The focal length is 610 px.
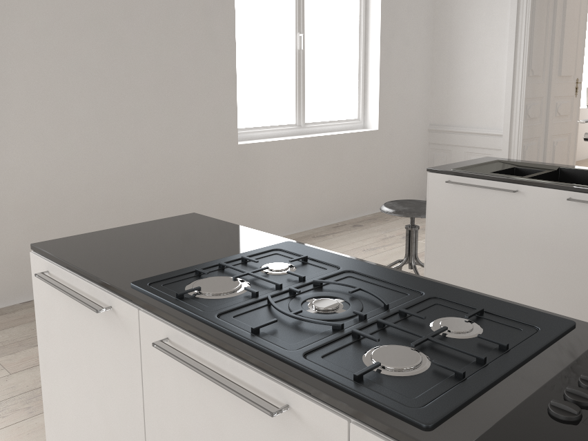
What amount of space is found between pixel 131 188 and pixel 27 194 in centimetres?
69

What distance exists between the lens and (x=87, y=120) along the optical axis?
3886mm

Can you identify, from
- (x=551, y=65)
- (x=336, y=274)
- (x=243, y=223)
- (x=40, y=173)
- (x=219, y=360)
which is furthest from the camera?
(x=551, y=65)

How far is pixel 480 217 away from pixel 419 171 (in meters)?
3.59

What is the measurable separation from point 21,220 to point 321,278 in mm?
2821

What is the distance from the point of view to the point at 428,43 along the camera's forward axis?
6.27 m

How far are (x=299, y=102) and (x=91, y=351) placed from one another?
13.3 feet

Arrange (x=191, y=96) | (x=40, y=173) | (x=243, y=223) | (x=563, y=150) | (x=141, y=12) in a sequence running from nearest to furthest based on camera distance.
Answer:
(x=40, y=173), (x=141, y=12), (x=191, y=96), (x=243, y=223), (x=563, y=150)

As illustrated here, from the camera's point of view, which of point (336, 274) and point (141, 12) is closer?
point (336, 274)

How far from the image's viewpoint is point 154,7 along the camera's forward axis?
13.3 ft

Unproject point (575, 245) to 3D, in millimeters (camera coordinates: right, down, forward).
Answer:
(1242, 109, 2677)

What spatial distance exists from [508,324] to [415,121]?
5327 millimetres

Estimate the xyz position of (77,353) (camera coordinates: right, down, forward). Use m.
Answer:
(-0.58, 0.35, 1.66)

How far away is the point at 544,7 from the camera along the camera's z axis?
18.9 feet

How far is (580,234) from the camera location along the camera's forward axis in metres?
2.66

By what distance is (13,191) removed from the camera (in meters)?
3.65

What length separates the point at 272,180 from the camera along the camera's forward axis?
5.07 meters

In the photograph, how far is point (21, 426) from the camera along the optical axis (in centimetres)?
249

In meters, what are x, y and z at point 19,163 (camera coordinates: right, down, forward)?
(-1.63, -0.34, 3.65)

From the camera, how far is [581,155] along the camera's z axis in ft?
31.3

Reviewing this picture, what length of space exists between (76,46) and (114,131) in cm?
58

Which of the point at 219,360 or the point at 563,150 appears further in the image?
the point at 563,150

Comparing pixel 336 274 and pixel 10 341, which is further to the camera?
pixel 10 341
